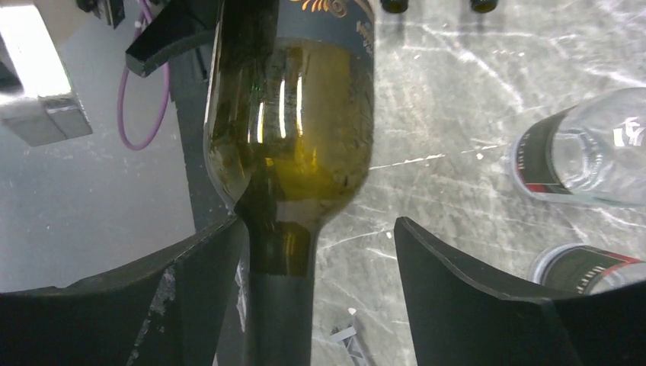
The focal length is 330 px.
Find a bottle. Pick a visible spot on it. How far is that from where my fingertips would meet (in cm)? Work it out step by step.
Where the fingertips would meet: pixel (316, 223), depth ≈ 14.9 cm
Bottle: pixel (290, 125), depth ≈ 12.1 cm
Forward = object depth - fingertip depth = 12.1 - 14.9 = -2.8 cm
Right of the fingertips ≈ -0.8 cm
Down from the fingertips ≈ -3.9 cm
Distance = √(forward² + right² + down²) = √((-2.8)² + (-0.8)² + (-3.9)²) = 4.9 cm
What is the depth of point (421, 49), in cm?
40.6
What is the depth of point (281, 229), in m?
0.129
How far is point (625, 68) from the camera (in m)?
0.367
